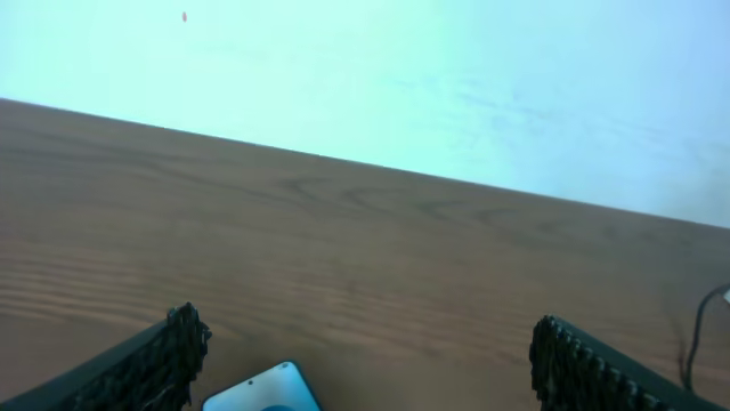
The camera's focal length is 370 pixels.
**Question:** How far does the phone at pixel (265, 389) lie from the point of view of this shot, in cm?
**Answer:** 27.7

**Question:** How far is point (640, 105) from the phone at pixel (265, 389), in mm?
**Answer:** 674

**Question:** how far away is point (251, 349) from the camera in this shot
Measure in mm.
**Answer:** 310

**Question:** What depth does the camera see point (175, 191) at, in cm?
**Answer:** 45.5

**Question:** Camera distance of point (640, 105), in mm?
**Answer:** 590

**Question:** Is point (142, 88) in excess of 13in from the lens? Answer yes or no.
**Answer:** Yes

